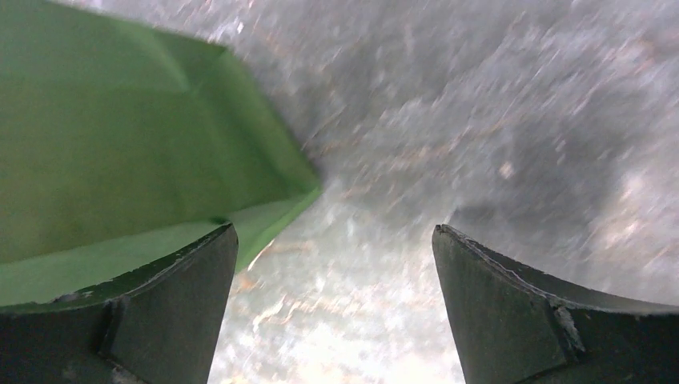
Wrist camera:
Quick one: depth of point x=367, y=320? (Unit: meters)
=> 0.191 meters
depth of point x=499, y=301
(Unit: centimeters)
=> 8.8 centimeters
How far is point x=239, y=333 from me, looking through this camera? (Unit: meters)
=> 0.254 meters
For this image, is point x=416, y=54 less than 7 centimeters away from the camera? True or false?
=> false
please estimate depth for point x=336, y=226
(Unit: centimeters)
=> 19.1 centimeters
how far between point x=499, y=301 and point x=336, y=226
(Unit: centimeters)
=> 11.1 centimeters
